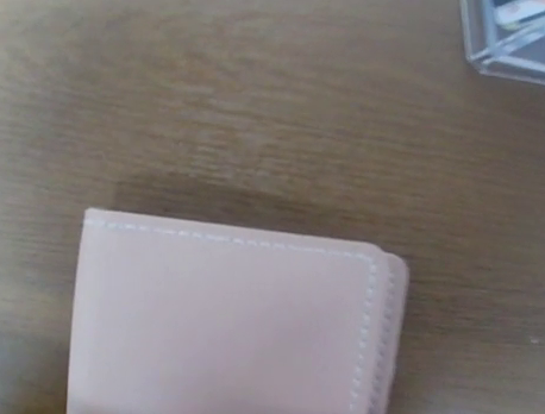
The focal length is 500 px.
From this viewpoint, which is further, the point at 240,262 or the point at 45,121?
the point at 45,121

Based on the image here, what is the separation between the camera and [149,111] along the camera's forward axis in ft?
0.432

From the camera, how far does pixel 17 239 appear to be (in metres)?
0.132

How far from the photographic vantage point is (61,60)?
0.445 feet

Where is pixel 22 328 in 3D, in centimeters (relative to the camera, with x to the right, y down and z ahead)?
(-7.3, 3.4, 13.0)

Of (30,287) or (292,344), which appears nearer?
(292,344)

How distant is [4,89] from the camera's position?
13.7cm

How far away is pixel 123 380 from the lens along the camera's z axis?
4.14 inches

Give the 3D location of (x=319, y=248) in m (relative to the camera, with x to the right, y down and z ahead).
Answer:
(0.010, 0.008, 0.103)

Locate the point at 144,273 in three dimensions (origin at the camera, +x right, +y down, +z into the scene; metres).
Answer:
(-0.027, 0.014, 0.105)

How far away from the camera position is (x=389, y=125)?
0.126 m

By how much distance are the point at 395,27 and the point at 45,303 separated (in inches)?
4.86

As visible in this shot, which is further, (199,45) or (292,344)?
(199,45)

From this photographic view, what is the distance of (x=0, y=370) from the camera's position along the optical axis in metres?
0.130

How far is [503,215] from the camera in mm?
121

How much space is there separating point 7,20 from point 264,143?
98 millimetres

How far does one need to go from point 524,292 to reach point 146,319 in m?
0.095

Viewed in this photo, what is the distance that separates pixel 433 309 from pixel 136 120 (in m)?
0.092

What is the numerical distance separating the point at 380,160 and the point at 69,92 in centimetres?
8.9

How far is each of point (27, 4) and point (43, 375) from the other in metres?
0.116

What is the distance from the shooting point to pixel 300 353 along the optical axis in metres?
0.101
